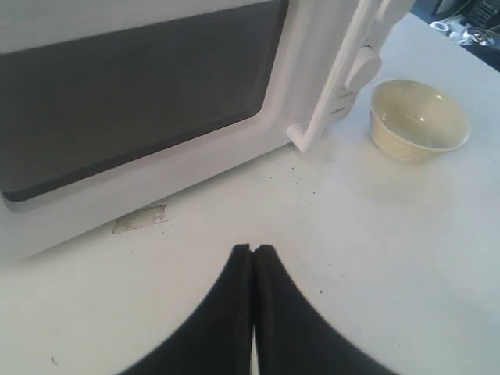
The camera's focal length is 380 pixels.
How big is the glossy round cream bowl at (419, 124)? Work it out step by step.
Actual span ≈ 12.4 cm
Edge pixels: (370, 120), (468, 120)
Apparent span = 468 - 370 = 98 px
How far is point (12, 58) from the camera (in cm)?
21.3
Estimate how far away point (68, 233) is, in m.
0.328
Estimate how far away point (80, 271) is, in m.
0.342
